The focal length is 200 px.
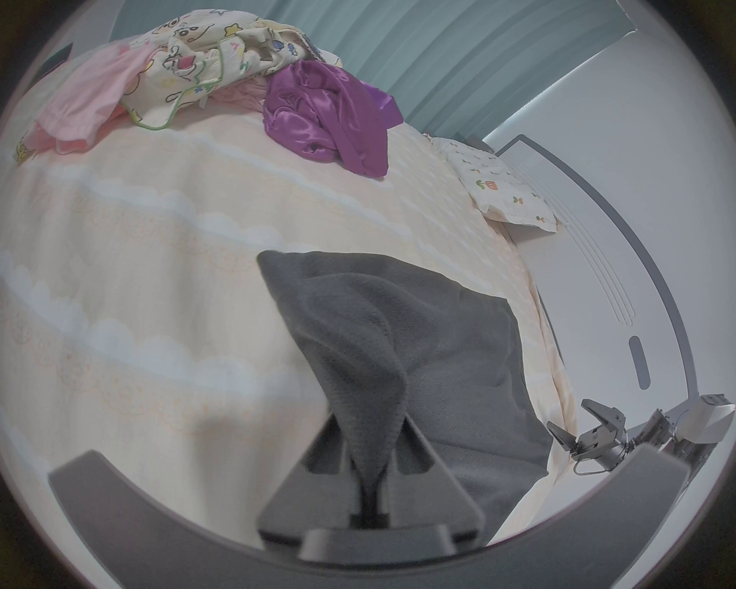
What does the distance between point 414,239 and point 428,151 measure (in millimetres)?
640

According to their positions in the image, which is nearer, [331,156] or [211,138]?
[211,138]

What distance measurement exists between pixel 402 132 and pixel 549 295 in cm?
75.9

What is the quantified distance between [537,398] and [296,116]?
537 millimetres

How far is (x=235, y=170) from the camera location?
114 mm

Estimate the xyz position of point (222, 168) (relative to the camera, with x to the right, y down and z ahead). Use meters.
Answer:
(-0.104, -0.090, 0.107)

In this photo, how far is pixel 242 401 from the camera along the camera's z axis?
69 millimetres

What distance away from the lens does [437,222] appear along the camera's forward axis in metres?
0.29

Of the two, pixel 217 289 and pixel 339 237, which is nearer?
pixel 217 289

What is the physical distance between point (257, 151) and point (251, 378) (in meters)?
0.18

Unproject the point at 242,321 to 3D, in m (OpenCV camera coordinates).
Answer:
(-0.059, 0.012, 0.084)

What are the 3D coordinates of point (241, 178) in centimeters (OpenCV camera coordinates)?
(-9.0, -8.3, 11.4)

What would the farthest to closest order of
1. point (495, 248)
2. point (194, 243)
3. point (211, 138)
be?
point (495, 248), point (211, 138), point (194, 243)

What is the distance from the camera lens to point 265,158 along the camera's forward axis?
0.449 feet

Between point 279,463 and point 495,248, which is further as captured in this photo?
point 495,248

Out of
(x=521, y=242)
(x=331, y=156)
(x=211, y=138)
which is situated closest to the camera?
(x=211, y=138)

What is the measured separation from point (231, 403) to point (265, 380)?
0.059ft

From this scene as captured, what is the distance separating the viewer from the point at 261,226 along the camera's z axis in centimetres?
11.0

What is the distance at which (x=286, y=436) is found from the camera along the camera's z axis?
0.07m

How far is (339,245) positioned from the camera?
141 millimetres

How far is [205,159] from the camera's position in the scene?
101mm

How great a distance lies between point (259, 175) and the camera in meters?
0.12

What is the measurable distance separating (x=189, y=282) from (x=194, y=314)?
16 millimetres
